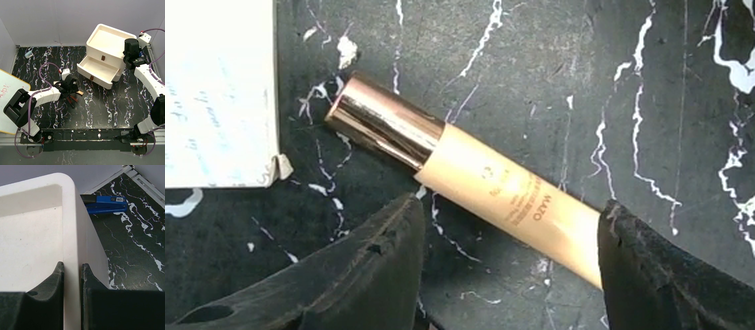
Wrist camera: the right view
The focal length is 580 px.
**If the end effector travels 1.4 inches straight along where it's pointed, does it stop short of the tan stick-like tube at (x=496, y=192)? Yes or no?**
no

